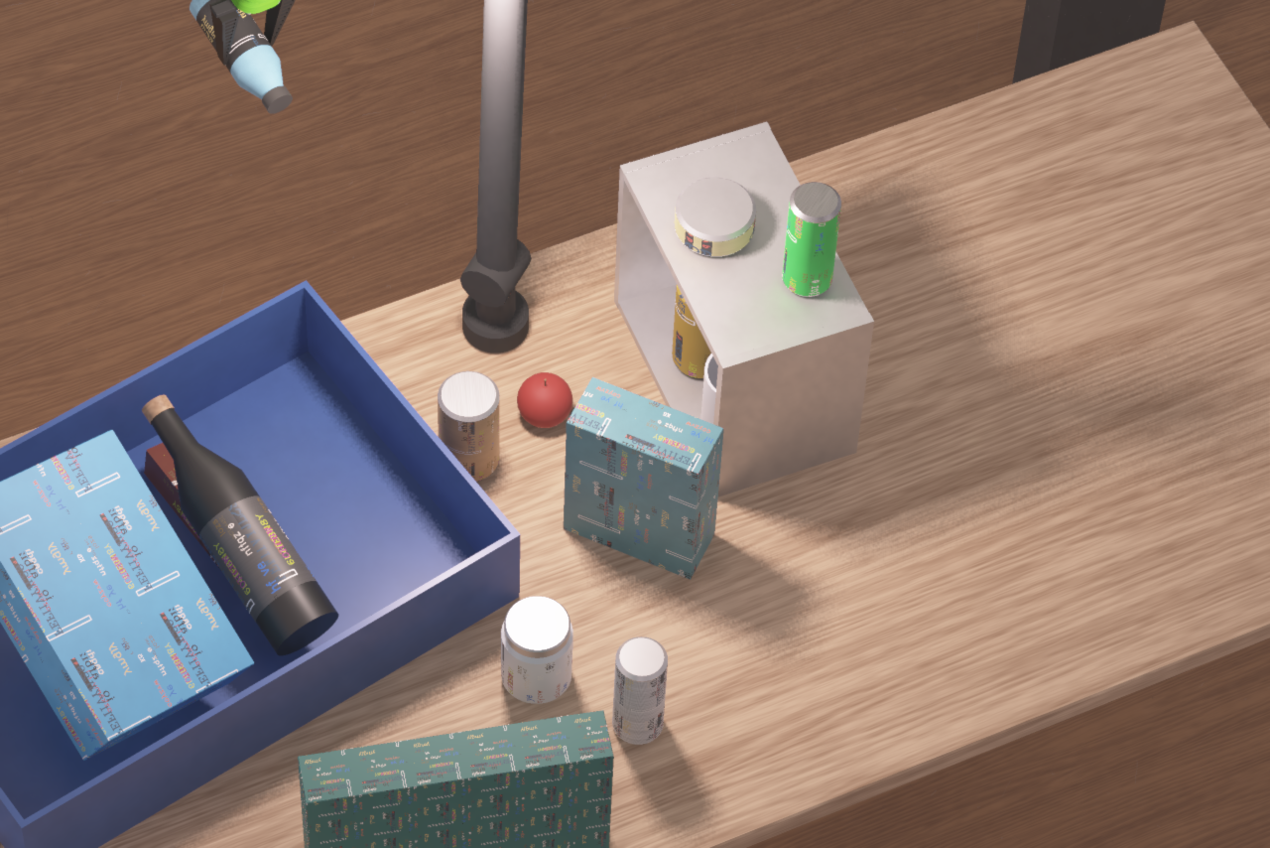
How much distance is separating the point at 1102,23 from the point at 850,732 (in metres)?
1.646

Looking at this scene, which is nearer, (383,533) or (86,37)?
(383,533)

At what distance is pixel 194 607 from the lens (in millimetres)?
4145

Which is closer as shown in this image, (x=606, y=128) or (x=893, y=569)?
(x=893, y=569)

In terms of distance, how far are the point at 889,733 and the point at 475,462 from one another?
53.3 centimetres

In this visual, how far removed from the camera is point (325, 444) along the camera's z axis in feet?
14.460

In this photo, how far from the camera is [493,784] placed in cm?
398.1

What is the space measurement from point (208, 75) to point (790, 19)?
83.3cm

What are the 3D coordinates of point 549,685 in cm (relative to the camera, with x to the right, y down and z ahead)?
(-8.9, 27.0, 420.1)

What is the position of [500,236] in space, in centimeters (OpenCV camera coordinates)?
(-14.3, -19.9, 433.4)

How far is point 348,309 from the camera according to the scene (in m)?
5.505

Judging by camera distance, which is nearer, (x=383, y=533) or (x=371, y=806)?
(x=371, y=806)

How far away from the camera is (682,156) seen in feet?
14.258

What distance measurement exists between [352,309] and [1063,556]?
4.766 feet

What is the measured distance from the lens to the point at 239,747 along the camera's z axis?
4156 millimetres

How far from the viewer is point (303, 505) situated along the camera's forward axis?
4.361 metres

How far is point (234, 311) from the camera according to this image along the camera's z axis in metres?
5.497
